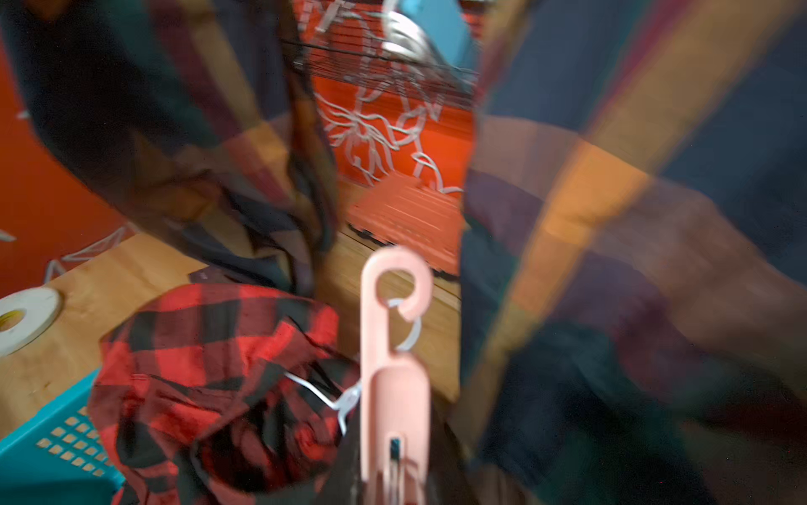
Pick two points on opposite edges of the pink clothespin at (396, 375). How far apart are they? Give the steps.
Actual span ≈ 1.6 cm
Edge pixels: (361, 375), (427, 376)
Span in the image = √((427 − 361)² + (376 − 375)²) = 66 px
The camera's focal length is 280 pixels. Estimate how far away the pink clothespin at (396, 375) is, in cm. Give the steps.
Distance = focal length × actual span ÷ span in the image = 280 × 1.6 ÷ 66 = 6.8 cm
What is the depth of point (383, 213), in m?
0.575
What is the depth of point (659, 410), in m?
0.192
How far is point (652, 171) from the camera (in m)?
0.150
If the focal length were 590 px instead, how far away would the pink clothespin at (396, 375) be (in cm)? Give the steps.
Distance = focal length × actual span ÷ span in the image = 590 × 1.6 ÷ 66 = 14.3 cm
